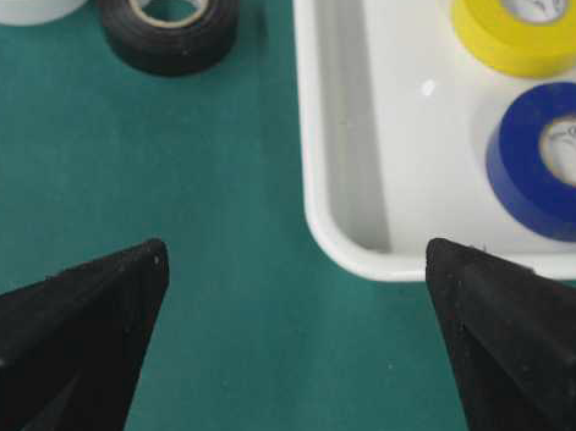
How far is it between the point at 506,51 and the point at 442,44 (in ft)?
0.111

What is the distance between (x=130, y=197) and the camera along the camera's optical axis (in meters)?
0.346

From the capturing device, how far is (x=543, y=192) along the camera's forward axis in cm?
34.4

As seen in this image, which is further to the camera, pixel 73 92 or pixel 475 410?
pixel 73 92

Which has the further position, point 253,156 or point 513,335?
point 253,156

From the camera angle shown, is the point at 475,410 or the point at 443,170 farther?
the point at 443,170

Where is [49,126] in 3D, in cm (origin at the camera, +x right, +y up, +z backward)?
(-10.6, 4.0, -35.8)

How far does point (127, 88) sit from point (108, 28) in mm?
28

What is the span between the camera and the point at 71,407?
0.409 ft

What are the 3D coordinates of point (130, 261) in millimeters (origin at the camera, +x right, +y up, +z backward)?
(-27, -8, -136)

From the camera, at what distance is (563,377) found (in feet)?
0.289

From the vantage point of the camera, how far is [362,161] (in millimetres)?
364

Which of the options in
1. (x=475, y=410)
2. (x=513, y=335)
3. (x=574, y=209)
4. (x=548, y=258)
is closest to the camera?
(x=513, y=335)

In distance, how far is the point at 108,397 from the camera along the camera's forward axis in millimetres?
127

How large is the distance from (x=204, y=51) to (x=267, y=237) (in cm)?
9.3

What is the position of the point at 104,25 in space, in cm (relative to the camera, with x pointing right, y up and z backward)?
(-8.3, 8.7, -36.6)

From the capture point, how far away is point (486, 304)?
11.6 centimetres

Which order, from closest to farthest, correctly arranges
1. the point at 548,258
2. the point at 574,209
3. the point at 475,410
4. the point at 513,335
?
the point at 513,335
the point at 475,410
the point at 548,258
the point at 574,209

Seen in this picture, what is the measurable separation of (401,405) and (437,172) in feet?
0.364

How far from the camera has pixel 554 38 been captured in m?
0.382

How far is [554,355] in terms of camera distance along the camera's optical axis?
9.1 cm

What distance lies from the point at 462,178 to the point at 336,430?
0.430 feet
